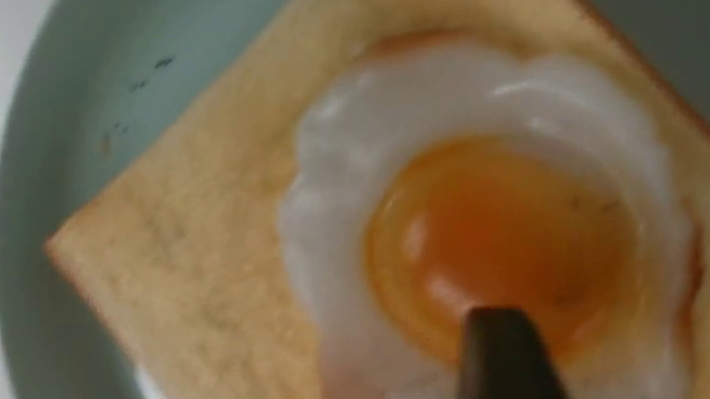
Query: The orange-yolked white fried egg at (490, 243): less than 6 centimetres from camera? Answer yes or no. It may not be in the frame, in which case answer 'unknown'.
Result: no
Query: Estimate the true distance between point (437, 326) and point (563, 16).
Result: 5.5 centimetres
